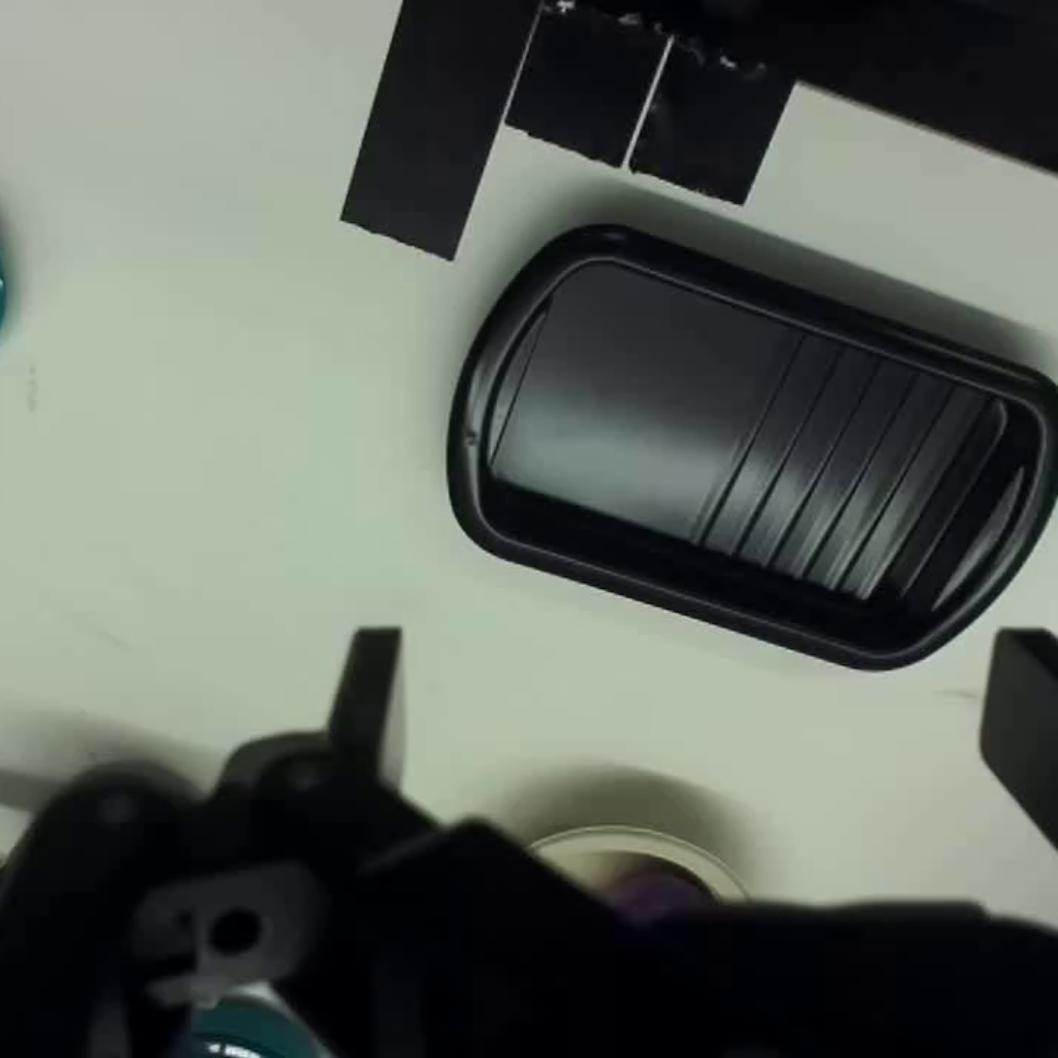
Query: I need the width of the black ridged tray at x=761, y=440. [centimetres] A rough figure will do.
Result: That'd be about 15 centimetres.
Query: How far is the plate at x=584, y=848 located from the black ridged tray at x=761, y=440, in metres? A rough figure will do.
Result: roughly 0.24 metres
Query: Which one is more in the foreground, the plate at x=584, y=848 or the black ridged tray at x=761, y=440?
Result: The black ridged tray is nearer.
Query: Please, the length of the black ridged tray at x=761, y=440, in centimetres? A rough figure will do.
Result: That's around 26 centimetres.
